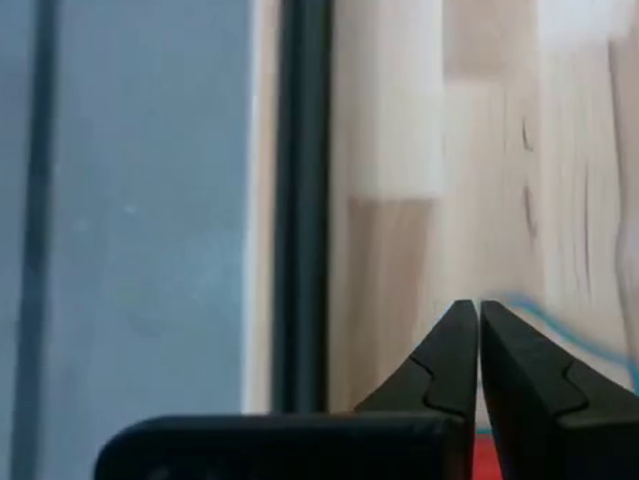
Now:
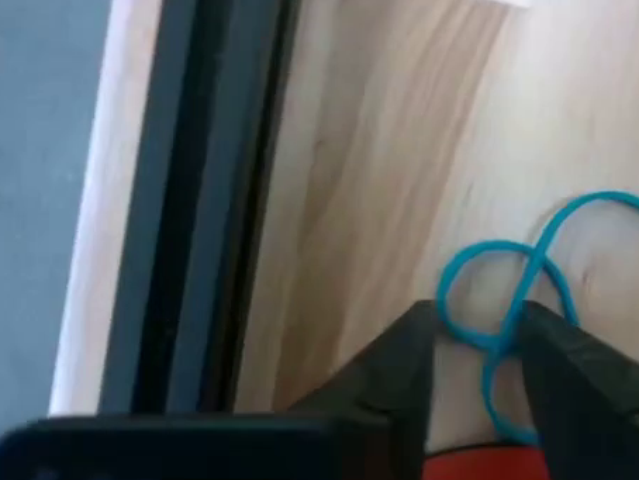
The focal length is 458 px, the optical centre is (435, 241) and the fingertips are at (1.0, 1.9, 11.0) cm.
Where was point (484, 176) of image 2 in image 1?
[437, 281]
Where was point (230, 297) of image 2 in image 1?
[320, 368]
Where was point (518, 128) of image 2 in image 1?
[450, 256]
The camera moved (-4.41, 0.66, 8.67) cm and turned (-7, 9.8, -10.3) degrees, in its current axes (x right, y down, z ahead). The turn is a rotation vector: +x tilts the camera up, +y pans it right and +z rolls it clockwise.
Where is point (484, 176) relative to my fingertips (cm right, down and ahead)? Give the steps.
In image 1: (437, 281)
Lens distortion: small
With the camera's turn undone = (437, 281) rotated by (7, -9.8, 10.3) degrees = (356, 218)
Disparity in x = 356 - 484 = -128 px
Pixels from centre = 356 - 435 = -79 px
Depth = (focal length * move right - pixels from centre * move ahead) / disparity = (458 * (-4.41) - (-79) * 8.67) / (-128) = (-2019.78 - (-684.93)) / (-128) = -1334.85 / (-128) = 10.4 cm
Right of the camera = (x - centre x) * depth / focal length = (484 - 435) * 10.4 / 458 = 1.1 cm
Down from the camera = (y - centre y) * depth / focal length = (176 - 241) * 10.4 / 458 = -1.5 cm
Offset = (right, down, depth) - fingertips = (1.1, -1.5, 10.4) - (1.0, 1.9, 11.0) = (0.1, -3.4, -0.6) cm
Between the fingers? no
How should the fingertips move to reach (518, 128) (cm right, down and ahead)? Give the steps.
In image 1: (450, 256)
Lens distortion: small
With the camera's turn undone = (450, 256) rotated by (7, -9.8, 10.3) degrees = (374, 195)
Disparity in x = 374 - 518 = -144 px
Pixels from centre = 374 - 435 = -61 px
Depth = (focal length * move right - pixels from centre * move ahead) / disparity = (458 * (-4.41) - (-61) * 8.67) / (-144) = (-2019.78 - (-528.87)) / (-144) = -1490.91 / (-144) = 10.4 cm
Right of the camera = (x - centre x) * depth / focal length = (518 - 435) * 10.4 / 458 = 1.9 cm
Down from the camera = (y - centre y) * depth / focal length = (128 - 241) * 10.4 / 458 = -2.6 cm
Offset = (right, down, depth) - fingertips = (1.9, -2.6, 10.4) - (1.0, 1.9, 11.0) = (0.9, -4.5, -0.6) cm
Between the fingers? no
